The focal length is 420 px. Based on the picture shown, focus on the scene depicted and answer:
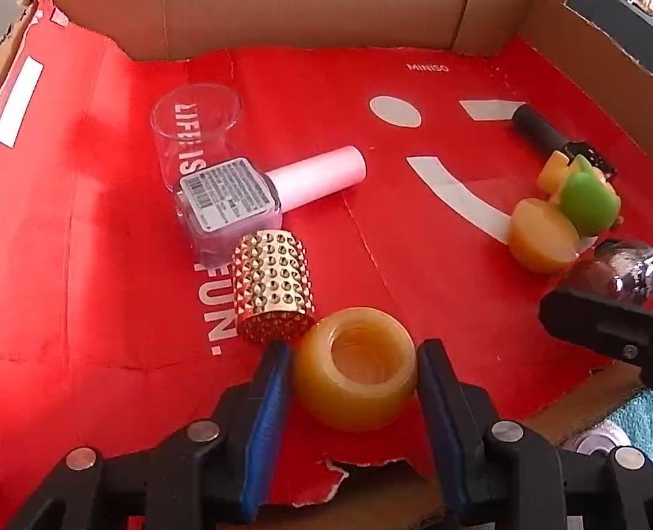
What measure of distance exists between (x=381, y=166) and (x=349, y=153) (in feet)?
0.100

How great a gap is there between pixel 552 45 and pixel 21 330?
0.370 m

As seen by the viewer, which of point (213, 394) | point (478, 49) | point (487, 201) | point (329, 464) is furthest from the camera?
point (478, 49)

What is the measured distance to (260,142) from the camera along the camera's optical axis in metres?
0.192

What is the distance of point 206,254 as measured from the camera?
146 mm

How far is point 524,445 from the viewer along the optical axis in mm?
70

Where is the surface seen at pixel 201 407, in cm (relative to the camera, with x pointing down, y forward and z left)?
(4.5, 12.2, 4.0)

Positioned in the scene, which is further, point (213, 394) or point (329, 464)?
point (213, 394)

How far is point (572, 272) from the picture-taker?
5.35 inches

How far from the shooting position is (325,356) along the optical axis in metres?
0.108

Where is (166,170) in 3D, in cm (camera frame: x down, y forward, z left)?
(-4.0, 16.7, 6.9)

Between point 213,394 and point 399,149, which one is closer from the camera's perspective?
point 213,394

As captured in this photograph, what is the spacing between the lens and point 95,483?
62mm

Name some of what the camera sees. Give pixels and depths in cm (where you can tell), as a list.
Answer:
- amber ring-shaped pot (356, 376)
- gold studded cylinder (273, 296): 12.4 cm
- lilac polish bottle (254, 197): 14.7 cm

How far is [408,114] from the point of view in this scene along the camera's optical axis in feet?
0.759

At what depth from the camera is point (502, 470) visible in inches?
2.73

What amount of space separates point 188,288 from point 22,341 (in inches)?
2.50

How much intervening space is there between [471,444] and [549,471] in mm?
17
